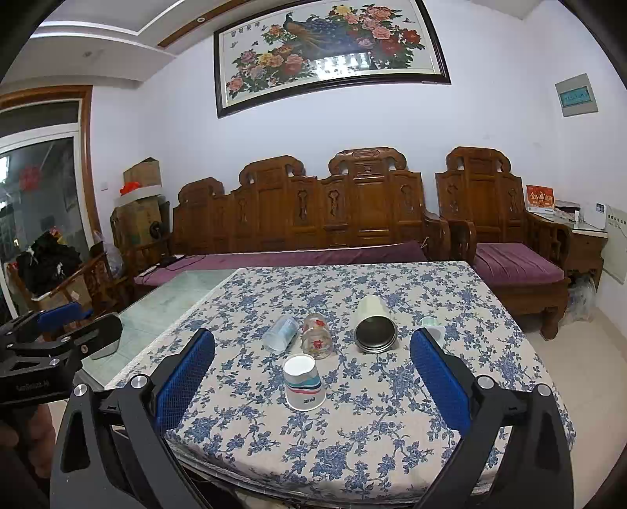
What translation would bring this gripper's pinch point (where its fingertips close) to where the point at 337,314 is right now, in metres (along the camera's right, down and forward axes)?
(0.066, 0.099, 0.506)

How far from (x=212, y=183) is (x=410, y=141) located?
1.573 m

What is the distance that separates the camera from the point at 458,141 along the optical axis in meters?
1.263

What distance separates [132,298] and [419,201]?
2355 millimetres

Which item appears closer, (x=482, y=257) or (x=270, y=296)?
(x=270, y=296)

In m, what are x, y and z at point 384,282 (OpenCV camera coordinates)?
(0.240, 0.060, 0.777)

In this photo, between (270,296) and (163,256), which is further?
(163,256)

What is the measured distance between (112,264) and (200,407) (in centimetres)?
183.3

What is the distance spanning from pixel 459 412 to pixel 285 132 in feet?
6.000

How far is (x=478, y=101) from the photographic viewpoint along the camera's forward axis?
1103 mm

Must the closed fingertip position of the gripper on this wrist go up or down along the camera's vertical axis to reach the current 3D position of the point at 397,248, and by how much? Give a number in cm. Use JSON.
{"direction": "up", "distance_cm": 13.0}

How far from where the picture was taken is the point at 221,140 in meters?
1.705

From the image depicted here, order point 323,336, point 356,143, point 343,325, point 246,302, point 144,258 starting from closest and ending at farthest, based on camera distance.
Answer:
point 323,336, point 343,325, point 246,302, point 356,143, point 144,258

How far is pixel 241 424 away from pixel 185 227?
2025mm

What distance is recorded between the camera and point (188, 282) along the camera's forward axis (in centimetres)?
102.1

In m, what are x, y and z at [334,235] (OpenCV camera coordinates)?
(0.148, -0.188, 1.605)

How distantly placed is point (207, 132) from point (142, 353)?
1.869 metres

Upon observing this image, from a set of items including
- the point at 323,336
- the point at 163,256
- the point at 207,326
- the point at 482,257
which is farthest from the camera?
the point at 163,256

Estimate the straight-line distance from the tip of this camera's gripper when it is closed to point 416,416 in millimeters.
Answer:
318

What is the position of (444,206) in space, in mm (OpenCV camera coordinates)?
(869, -375, 1387)

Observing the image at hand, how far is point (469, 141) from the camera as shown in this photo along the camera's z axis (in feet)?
4.068

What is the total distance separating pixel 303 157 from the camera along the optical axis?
160.0cm

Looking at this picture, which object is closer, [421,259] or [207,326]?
[207,326]

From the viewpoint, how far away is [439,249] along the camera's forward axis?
98.6 cm

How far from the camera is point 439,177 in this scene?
136.5cm

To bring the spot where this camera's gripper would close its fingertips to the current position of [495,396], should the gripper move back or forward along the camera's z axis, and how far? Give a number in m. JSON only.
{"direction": "back", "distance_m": 0.074}

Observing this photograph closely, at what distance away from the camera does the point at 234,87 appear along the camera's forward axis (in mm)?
1501
